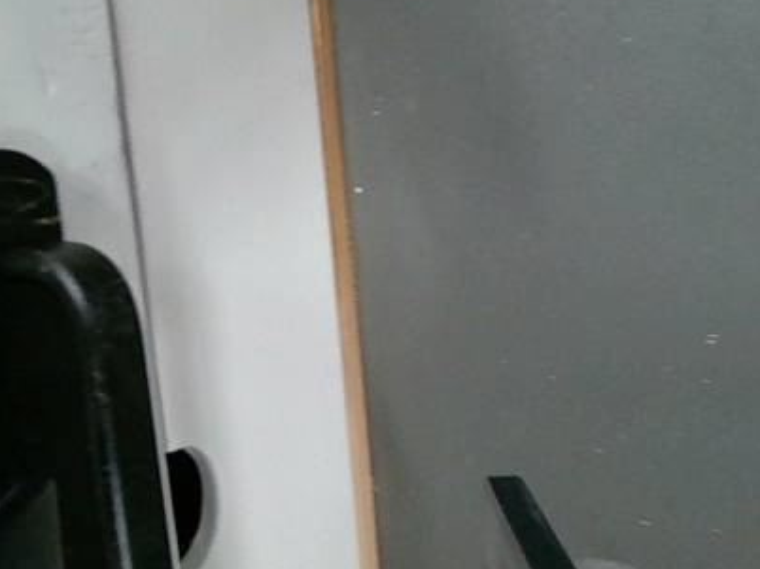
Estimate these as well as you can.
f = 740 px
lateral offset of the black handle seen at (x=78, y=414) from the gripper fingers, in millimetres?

left: 38

